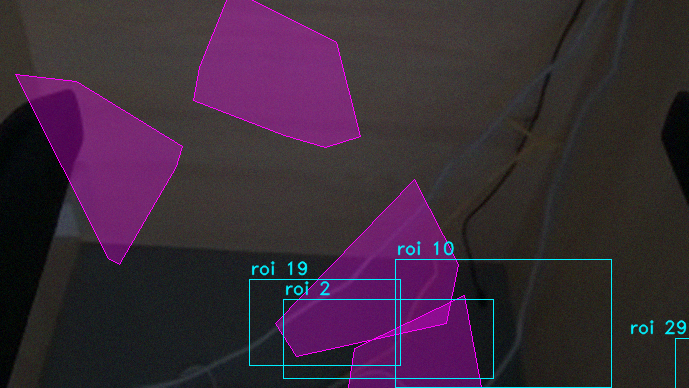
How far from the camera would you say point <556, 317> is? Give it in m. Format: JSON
{"result_m": 1.11}
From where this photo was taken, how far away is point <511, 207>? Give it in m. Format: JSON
{"result_m": 1.24}
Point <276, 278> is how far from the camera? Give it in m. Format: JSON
{"result_m": 1.30}
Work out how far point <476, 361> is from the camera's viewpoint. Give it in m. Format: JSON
{"result_m": 1.25}
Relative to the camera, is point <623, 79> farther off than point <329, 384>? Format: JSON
{"result": false}
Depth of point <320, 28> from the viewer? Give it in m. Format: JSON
{"result_m": 0.97}
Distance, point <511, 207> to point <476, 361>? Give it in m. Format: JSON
{"result_m": 0.25}
